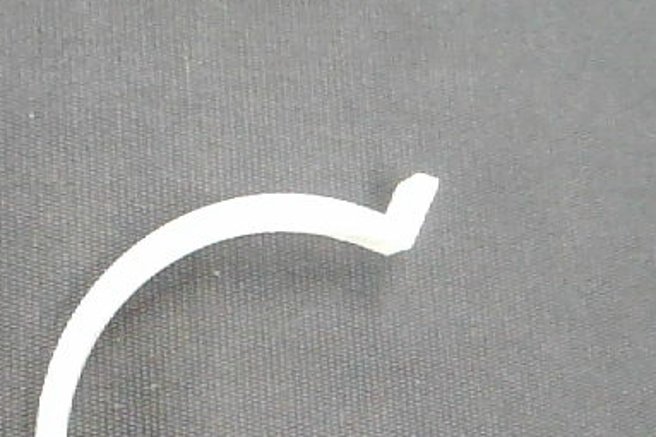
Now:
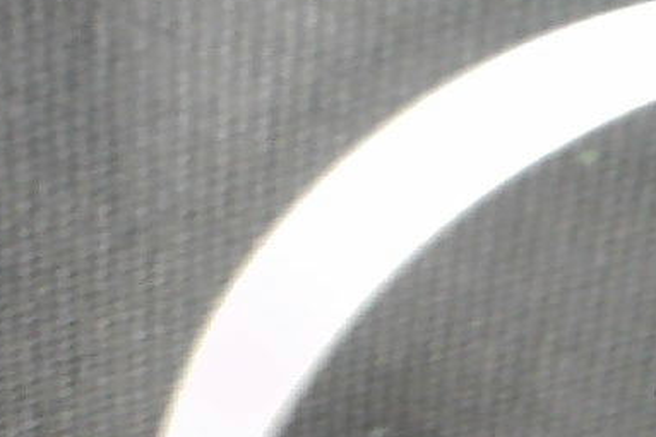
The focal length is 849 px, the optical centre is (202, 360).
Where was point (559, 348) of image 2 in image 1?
[221, 334]
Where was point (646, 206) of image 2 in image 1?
[241, 281]
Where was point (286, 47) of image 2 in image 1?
[108, 233]
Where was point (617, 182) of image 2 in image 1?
[229, 273]
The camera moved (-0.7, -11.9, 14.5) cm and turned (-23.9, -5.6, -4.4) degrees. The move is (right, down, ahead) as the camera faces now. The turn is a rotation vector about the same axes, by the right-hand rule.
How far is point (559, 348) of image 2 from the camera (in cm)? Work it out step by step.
Same point in image 1: (221, 334)
Lens distortion: small
With the camera's turn undone = (221, 334) rotated by (23.9, 5.6, 4.4) degrees = (329, -44)
Parallax in y = -44 − 348 = -392 px
Pixels from centre = -44 − 360 = -404 px
Depth = (focal length × move down − pixels from centre × move ahead) / parallax = (849 × (-11.9) − (-404) × 14.5) / (-392) = (-10103.1 − (-5858)) / (-392) = -4245.1 / (-392) = 10.8 cm
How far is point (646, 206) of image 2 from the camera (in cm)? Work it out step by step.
Same point in image 1: (241, 281)
Lens distortion: small
With the camera's turn undone = (241, 281) rotated by (23.9, 5.6, 4.4) degrees = (360, -110)
Parallax in y = -110 − 206 = -316 px
Pixels from centre = -110 − 360 = -470 px
Depth = (focal length × move down − pixels from centre × move ahead) / parallax = (849 × (-11.9) − (-470) × 14.5) / (-316) = (-10103.1 − (-6815)) / (-316) = -3288.1 / (-316) = 10.4 cm
